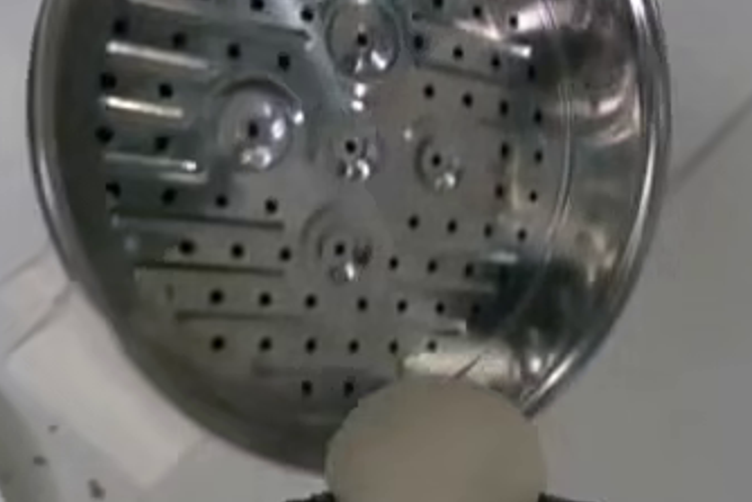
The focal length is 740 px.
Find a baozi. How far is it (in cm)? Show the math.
Position in the image: (433, 476)
Opposite edges: (327, 480), (545, 480)
Size in the image = 545 - 327 = 218 px
Physical size: about 7.0 cm
Distance from the camera = focal length * physical size / size in the image = 740 * 7.0 / 218 = 23.8 cm
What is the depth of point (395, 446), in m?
0.236
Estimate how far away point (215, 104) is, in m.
0.341
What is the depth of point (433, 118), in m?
0.388
